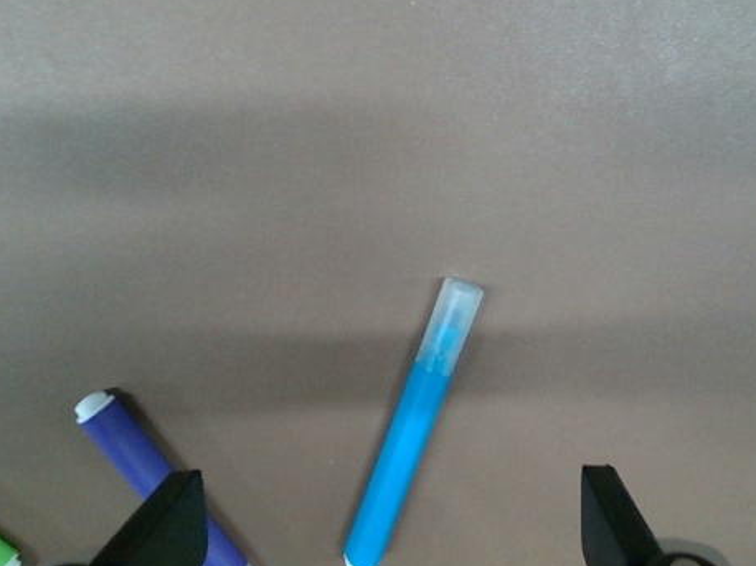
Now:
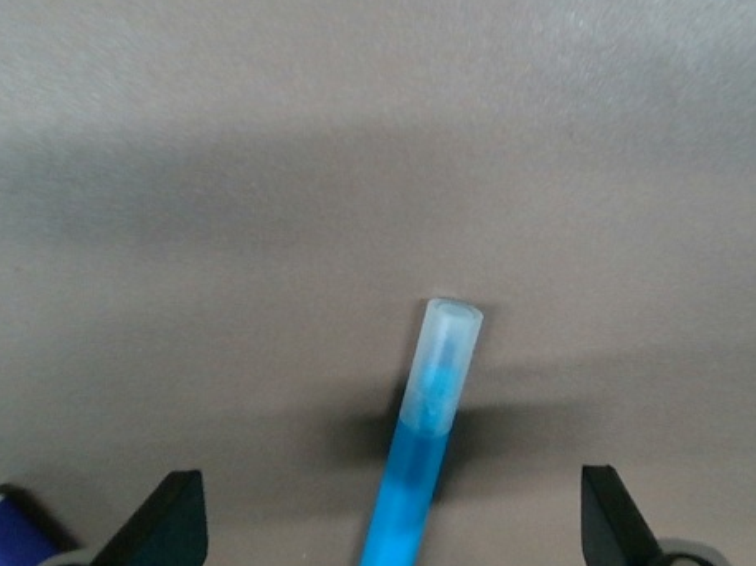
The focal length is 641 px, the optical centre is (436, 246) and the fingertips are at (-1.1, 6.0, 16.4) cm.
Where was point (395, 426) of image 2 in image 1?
[411, 366]
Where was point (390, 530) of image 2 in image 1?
[402, 440]
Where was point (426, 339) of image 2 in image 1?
[440, 305]
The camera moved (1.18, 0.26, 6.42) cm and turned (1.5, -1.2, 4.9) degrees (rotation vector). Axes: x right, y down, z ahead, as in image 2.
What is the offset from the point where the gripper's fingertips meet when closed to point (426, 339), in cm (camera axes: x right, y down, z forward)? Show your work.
Same point in image 1: (440, 305)
Lens distortion: small
Without the rotation = (440, 305) rotated by (-1.5, 1.2, -4.9) degrees = (459, 321)
Shift in x = 459 − 426 = 33 px
Pixels from centre = 459 − 436 = 23 px
Depth = (focal length × move right − pixels from centre × move ahead) / shift = (641 × 1.18 − 23 × 6.42) / 33 = (756.38 − 147.66) / 33 = 608.72 / 33 = 18.4 cm
Right of the camera = (x − centre x) × depth / focal length = (426 − 436) × 18.4 / 641 = -0.3 cm
Down from the camera = (y − centre y) × depth / focal length = (339 − 246) × 18.4 / 641 = 2.7 cm
Offset = (right, down, depth) − fingertips = (-0.3, 2.7, 18.4) − (-1.1, 6.0, 16.4) = (0.8, -3.3, 2.0) cm
Between the fingers? no
